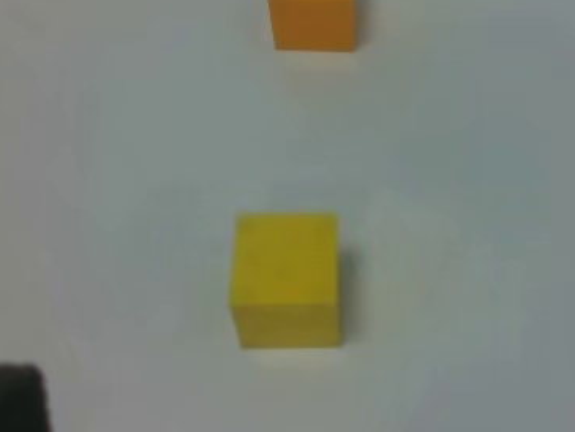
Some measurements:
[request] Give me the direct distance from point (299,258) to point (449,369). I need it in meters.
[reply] 0.073 m.
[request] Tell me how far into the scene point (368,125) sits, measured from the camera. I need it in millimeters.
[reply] 439 mm.
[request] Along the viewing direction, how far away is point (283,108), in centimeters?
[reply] 44.5 cm.
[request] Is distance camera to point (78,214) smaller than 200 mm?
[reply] No.
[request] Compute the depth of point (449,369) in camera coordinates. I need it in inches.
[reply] 14.6 in.
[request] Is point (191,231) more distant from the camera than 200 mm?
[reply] Yes.
